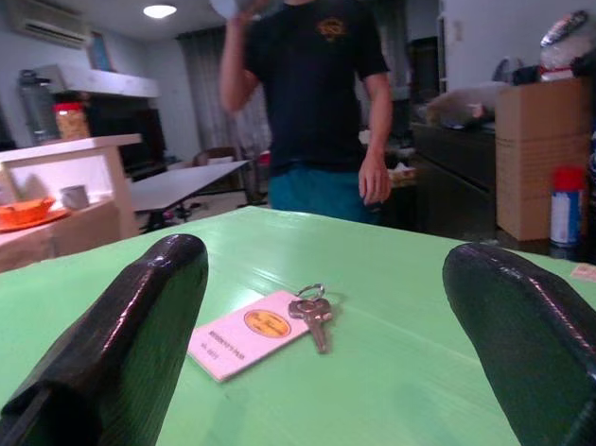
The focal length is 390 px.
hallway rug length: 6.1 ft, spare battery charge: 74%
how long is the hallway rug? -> 6.1 ft
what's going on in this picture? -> a gripper's two dark fingers are over a green tabletop with a key and a small printed card on it, while someone in a dark t-shirt stands behind it in a cluttered room.
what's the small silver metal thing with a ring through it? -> a key
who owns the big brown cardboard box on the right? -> i can't tell who owns it from the photo.
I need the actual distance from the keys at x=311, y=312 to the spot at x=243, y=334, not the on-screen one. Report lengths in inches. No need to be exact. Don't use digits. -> Two inches.
